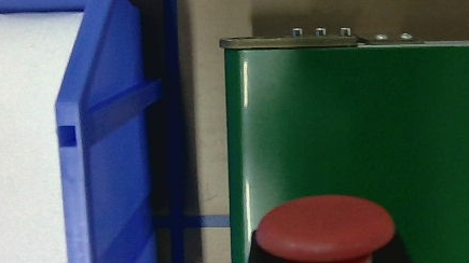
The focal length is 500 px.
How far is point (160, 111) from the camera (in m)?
0.370
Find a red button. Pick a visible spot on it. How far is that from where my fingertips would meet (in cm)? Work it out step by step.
Where the fingertips would meet: pixel (332, 258), depth ≈ 16.0 cm
Red button: pixel (330, 231), depth ≈ 14.0 cm
Ahead = object depth - fingertip depth = 14.0 - 16.0 = -2.0 cm
Right of the fingertips ≈ -0.2 cm
Down from the fingertips ≈ -1.5 cm
Distance = √(ahead² + right² + down²) = √((-2.0)² + (-0.2)² + (-1.5)²) = 2.5 cm
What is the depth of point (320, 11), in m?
0.357
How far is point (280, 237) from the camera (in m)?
0.139
